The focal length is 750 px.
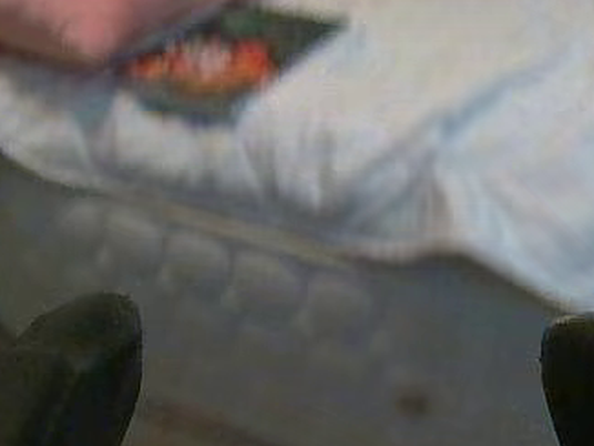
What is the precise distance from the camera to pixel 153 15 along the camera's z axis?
0.672 metres

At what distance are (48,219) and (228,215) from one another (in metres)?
0.200

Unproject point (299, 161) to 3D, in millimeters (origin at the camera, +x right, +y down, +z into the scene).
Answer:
(2, -46, 564)

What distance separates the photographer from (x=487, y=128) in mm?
545

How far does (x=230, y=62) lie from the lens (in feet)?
2.132

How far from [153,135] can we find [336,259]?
191 mm

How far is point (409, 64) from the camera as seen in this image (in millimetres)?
633

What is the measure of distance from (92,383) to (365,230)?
471 millimetres

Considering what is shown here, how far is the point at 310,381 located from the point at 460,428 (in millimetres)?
129

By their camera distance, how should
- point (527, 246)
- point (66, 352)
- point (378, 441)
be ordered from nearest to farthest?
point (66, 352) → point (527, 246) → point (378, 441)

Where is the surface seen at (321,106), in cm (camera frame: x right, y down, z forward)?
(1.9, -9.1, 58.6)

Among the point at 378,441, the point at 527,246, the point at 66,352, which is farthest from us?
the point at 378,441

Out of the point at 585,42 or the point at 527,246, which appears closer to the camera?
the point at 527,246

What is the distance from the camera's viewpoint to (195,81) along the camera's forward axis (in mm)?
627

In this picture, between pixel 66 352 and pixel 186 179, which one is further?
pixel 186 179

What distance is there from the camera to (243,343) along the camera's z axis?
63.9 centimetres

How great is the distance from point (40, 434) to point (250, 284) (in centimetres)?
54.1

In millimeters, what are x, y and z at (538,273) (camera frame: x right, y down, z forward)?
(153, 33, 469)

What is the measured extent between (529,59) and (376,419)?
326 millimetres

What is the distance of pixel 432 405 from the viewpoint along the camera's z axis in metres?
0.569

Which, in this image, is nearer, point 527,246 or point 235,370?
point 527,246

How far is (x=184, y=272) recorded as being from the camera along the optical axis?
0.634 metres

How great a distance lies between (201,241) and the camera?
61.2cm
